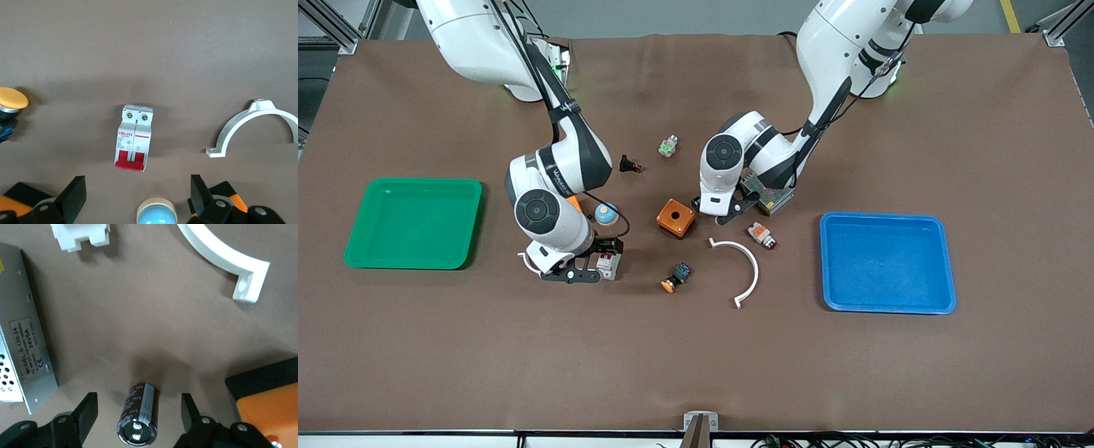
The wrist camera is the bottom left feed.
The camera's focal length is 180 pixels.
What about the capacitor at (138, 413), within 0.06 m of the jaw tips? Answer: Yes.
